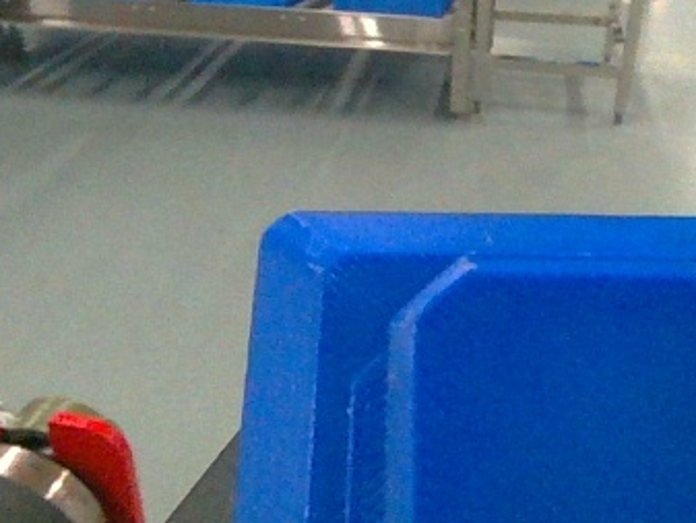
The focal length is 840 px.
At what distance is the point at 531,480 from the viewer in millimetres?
62

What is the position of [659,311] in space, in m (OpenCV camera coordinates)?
(0.024, 0.004, 0.063)

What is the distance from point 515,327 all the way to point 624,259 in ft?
0.034

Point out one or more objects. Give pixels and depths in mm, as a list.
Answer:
- red bracket (81, 472): 429 mm

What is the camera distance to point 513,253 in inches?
2.53

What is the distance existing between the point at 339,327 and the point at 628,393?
0.023 meters

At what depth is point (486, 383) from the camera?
6.2cm

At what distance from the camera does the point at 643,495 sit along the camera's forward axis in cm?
6.1

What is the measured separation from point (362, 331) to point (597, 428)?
0.064 ft

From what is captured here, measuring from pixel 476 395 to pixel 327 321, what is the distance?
0.50 inches

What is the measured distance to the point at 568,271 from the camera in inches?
2.48

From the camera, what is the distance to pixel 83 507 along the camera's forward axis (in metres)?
0.422

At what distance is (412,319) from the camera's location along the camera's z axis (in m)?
0.062

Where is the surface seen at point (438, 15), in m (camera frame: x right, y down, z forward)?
(0.270, -0.729, 2.436)

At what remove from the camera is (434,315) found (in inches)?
2.46
